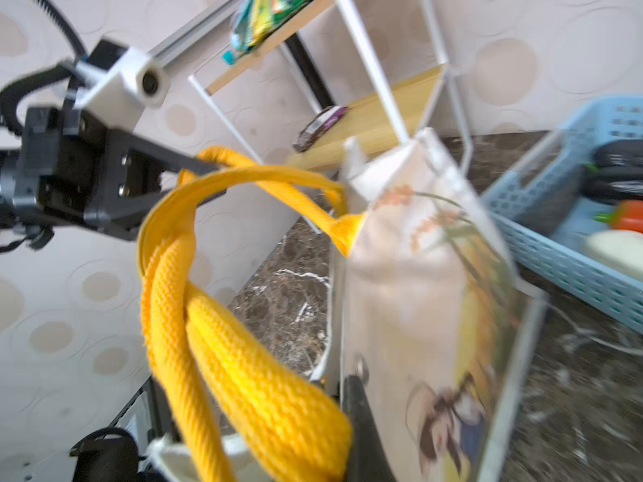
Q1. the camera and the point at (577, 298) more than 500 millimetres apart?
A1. No

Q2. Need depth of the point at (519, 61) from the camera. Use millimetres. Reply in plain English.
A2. In camera coordinates, the point at (519, 61) has a depth of 413 millimetres.

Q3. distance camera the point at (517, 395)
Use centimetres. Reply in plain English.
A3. The point at (517, 395) is at a depth of 26.0 centimetres.

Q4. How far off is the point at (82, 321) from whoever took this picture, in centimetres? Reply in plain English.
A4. The range from the camera to the point at (82, 321) is 56.7 centimetres.

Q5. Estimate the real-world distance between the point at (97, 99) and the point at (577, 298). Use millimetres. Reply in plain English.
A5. The distance separating the point at (97, 99) and the point at (577, 298) is roughly 476 millimetres.

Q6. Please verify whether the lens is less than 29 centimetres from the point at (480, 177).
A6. No

